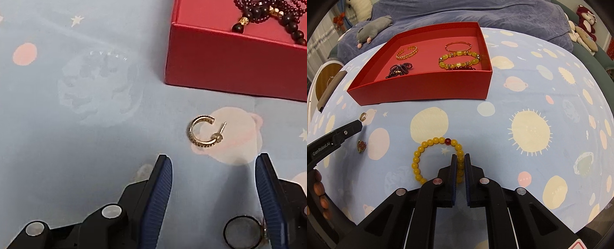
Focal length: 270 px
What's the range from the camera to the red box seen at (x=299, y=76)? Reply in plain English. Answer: Roughly 12.6 centimetres from the viewpoint.
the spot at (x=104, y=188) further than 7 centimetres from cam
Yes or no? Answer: yes
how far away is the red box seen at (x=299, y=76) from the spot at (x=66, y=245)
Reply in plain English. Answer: That's roughly 13.4 centimetres.
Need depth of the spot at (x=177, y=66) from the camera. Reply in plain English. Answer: Depth: 13.7 centimetres.
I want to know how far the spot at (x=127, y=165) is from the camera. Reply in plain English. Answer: It's roughly 14.1 centimetres from the lens.
